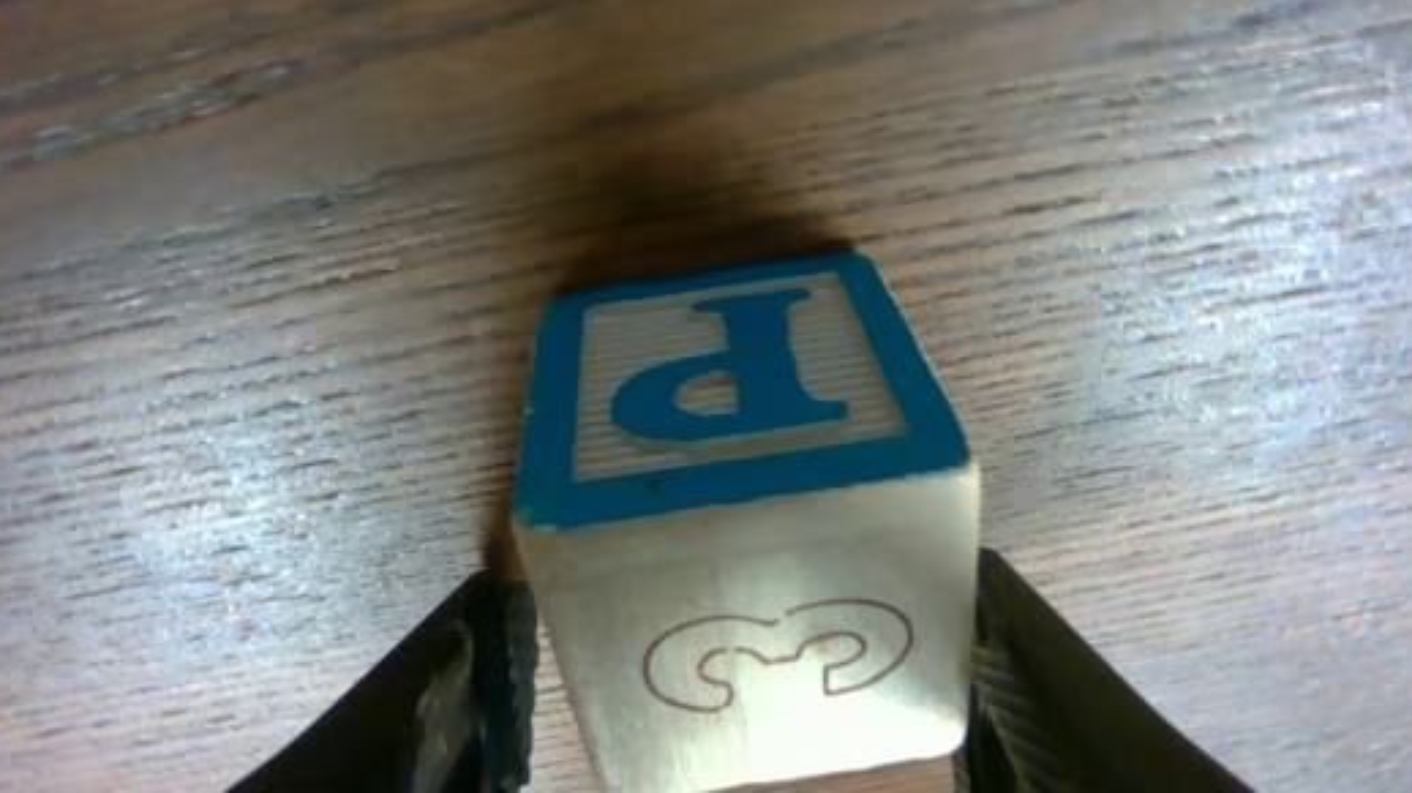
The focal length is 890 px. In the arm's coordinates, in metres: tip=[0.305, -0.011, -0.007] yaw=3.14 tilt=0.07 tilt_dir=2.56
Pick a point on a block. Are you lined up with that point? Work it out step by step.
Block: at (748, 491)
Where the gripper would land: (700, 586)
Offset right in the picture ≈ 0.002 m
Offset up in the picture ≈ 0.036 m
Picture right, in the arm's axes = (cos(yaw), sin(yaw)) = (cos(3.14), sin(3.14)) = (-1.000, 0.002)
Picture up, in the arm's axes = (-sin(yaw), cos(yaw)) = (-0.002, -1.000)
Move = offset right × picture right + offset up × picture up = 0.002 × (-1.000, 0.002) + 0.036 × (-0.002, -1.000) = (-0.002, -0.036) m
New position = tip + move = (0.305, -0.011) + (-0.002, -0.036) = (0.303, -0.047) m
Distance to move = √((-0.002)² + (-0.036)²) = 0.036 m
Lined up (within 0.02 m)? 0.036 ≥ 0.02, so no
